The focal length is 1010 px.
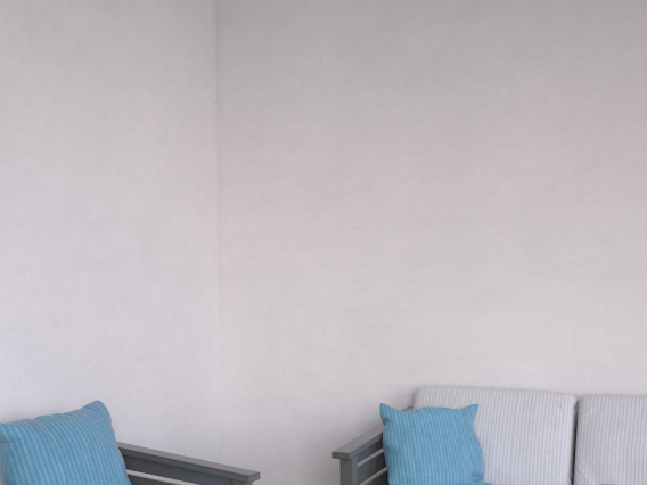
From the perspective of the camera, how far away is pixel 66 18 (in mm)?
3902

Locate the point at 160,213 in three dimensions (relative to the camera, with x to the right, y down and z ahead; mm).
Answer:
(-726, -129, 4455)

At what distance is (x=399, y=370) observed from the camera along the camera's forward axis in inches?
177

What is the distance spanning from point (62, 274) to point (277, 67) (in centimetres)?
154

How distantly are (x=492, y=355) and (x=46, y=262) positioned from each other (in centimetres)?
189

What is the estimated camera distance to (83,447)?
10.7 feet

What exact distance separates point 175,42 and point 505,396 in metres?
2.14

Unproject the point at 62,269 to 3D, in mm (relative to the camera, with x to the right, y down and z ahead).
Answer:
(-1008, 103, 3851)

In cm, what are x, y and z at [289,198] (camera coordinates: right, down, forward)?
(-16, -21, 474)

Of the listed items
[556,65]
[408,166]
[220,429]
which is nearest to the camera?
[556,65]

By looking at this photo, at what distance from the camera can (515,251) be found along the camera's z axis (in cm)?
428

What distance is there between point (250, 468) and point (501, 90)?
6.93 feet

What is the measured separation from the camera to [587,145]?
4159 millimetres

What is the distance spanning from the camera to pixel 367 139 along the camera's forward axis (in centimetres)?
457

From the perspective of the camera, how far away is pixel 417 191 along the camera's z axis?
4.47 m

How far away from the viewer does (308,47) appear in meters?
4.70

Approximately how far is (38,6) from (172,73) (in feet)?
2.97

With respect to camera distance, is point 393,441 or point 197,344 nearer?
point 393,441

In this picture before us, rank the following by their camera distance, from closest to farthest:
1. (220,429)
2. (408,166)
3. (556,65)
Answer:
(556,65) < (408,166) < (220,429)

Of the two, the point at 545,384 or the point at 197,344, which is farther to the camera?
the point at 197,344

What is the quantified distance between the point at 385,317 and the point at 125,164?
1327 millimetres

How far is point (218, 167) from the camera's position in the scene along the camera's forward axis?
4.90 m
